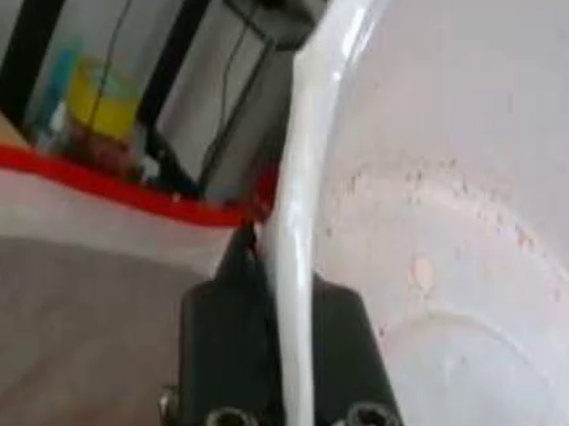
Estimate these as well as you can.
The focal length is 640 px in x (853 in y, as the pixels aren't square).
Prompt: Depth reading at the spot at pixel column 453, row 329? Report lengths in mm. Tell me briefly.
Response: Roughly 204 millimeters from the viewpoint.

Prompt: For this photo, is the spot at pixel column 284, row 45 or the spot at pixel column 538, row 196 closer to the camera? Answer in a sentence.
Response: The spot at pixel column 538, row 196 is closest.

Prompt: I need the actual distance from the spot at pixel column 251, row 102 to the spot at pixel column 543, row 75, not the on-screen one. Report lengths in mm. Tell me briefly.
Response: 1720 millimeters

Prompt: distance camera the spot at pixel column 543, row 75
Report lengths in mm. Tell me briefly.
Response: About 207 millimeters from the camera.

